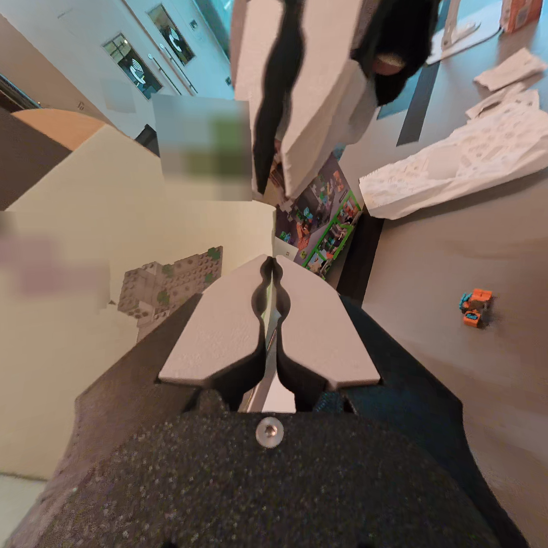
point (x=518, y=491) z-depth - 18.4 centimeters
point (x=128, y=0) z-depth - 364.1 centimeters
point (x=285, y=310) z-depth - 9.2 centimeters
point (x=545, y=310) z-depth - 23.4 centimeters
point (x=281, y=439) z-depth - 4.9 centimeters
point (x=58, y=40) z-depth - 309.1 centimeters
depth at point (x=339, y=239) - 40.6 centimeters
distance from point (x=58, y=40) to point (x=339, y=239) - 507.5 centimeters
